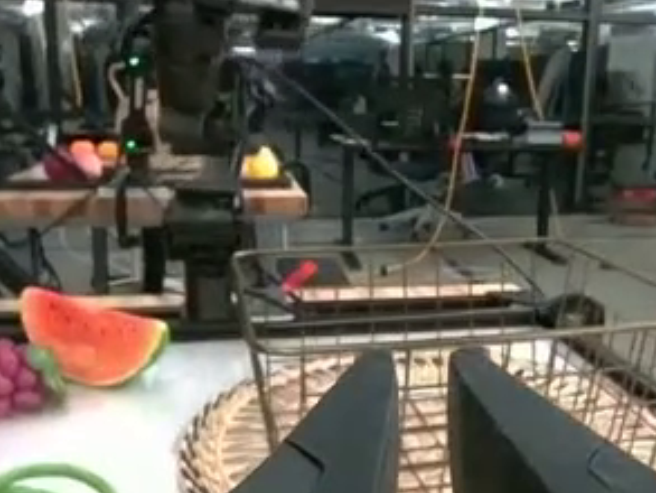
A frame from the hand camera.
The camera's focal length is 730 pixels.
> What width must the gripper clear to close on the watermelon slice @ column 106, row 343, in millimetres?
Looks like 66 millimetres.
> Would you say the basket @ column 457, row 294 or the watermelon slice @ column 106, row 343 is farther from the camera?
It would be the basket.
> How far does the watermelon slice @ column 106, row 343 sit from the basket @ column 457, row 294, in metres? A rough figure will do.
~0.41 metres
